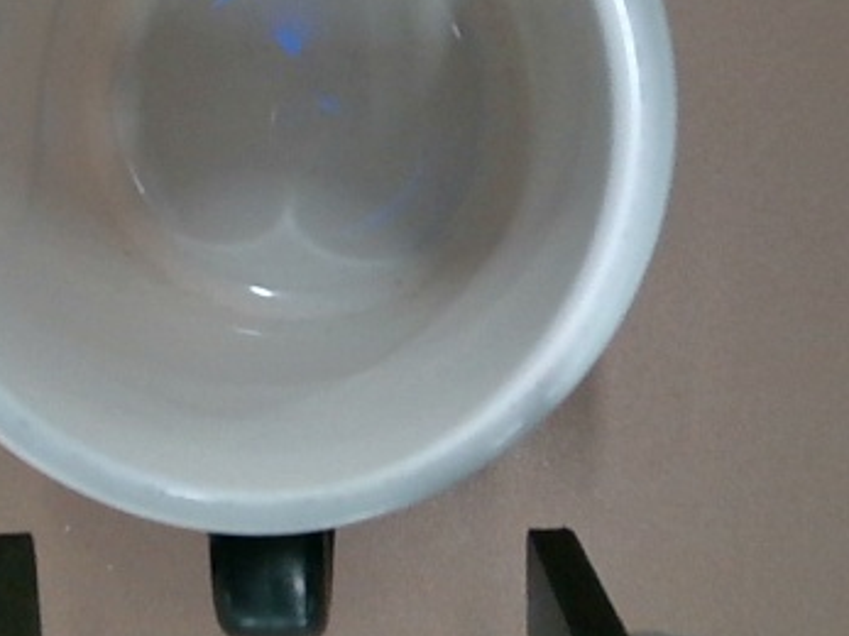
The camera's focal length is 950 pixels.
fingertip distance (the cup): 3.3 inches
